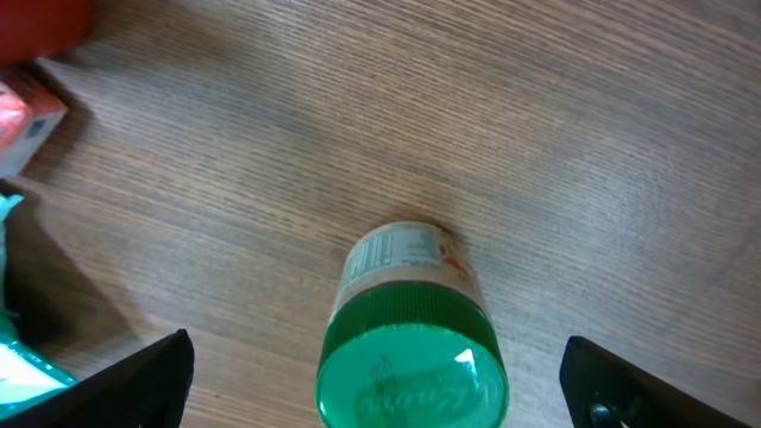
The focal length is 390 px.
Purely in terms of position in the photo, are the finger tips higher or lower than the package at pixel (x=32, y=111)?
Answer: lower
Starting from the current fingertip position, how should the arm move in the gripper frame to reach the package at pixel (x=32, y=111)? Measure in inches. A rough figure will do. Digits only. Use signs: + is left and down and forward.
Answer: 6, -2, 4
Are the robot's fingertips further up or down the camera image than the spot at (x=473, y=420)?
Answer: up
